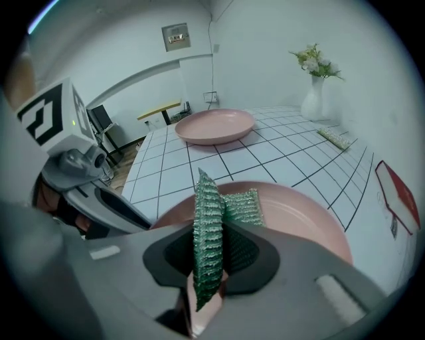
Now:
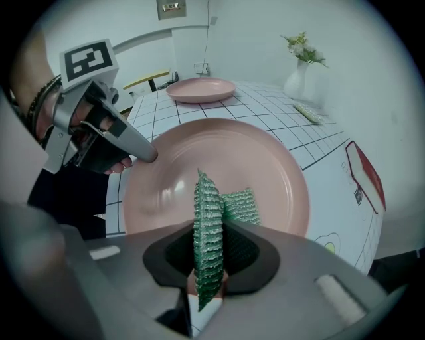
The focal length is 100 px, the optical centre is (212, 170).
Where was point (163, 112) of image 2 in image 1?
[173, 157]
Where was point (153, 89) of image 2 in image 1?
[166, 121]
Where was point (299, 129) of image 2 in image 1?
[333, 166]
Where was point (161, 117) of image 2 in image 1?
[169, 166]
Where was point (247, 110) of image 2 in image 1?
[273, 150]
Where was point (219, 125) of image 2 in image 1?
[247, 190]
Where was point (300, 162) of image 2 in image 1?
[342, 219]
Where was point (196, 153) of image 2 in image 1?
hidden
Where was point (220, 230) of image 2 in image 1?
on the gripper
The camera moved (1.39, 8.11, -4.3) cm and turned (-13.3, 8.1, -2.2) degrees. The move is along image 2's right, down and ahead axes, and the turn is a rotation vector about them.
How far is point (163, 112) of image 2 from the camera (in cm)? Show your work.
Match in image 1: (173, 157)
Lens distortion: too large to triangulate
Depth ≈ 25.0 cm
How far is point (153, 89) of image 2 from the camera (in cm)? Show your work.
Match in image 1: (166, 121)
Lens distortion: too large to triangulate
Depth ≈ 105.6 cm
